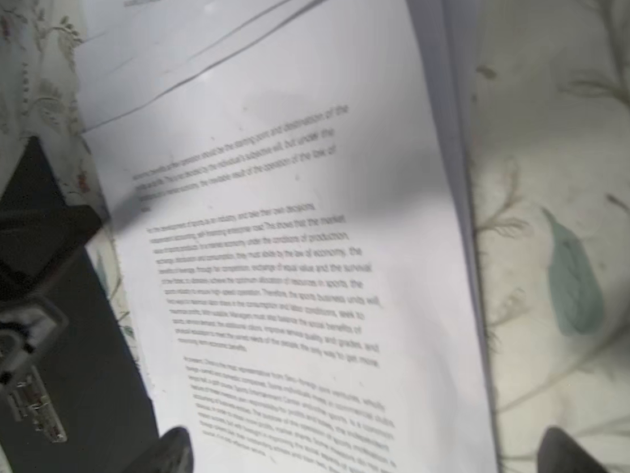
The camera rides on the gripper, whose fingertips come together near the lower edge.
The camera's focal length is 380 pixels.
The files at x=282, y=196 are positioned to the gripper's left.
From the hand camera's perspective, the files at x=282, y=196 are offset from the gripper centerline by 30 millimeters up.
Counting only the direction the gripper points, the files at x=282, y=196 are ahead of the jaw tips by 82 millimeters.
